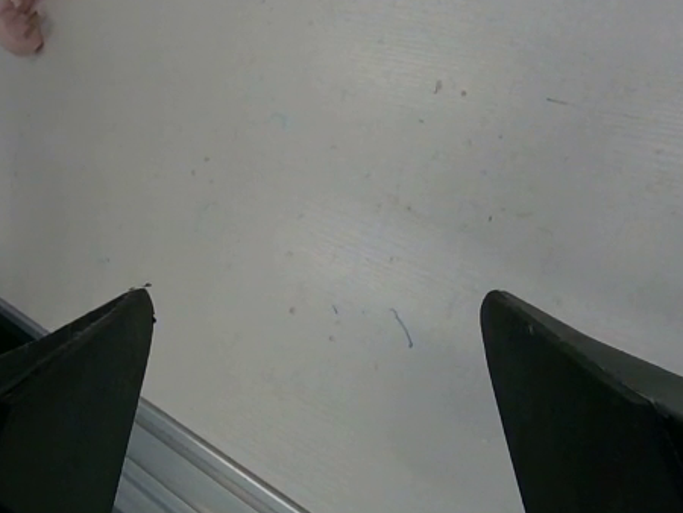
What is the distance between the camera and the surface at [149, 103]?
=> 43.5 centimetres
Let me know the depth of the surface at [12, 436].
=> 8.2 centimetres
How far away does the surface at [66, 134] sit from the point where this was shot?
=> 48.7 centimetres
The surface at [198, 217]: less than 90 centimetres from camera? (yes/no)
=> yes
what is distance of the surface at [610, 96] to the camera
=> 28.2 centimetres
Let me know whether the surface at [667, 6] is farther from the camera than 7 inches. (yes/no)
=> yes
